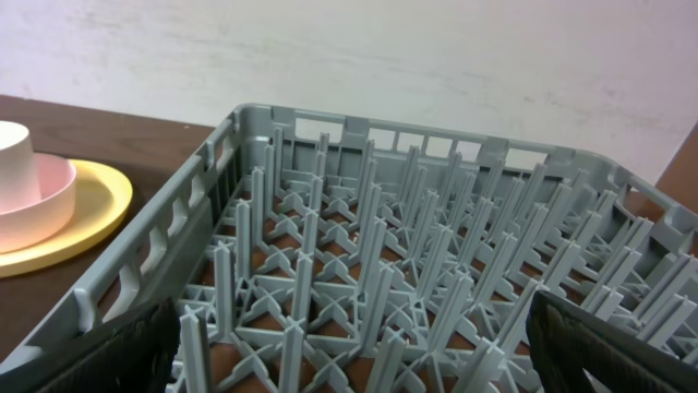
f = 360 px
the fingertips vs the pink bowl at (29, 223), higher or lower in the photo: Lower.
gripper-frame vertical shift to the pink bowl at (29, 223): Down 7.3 cm.
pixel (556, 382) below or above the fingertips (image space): Below.
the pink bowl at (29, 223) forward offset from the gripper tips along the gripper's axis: 18.4 cm.
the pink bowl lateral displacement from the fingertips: Left 26.6 cm.
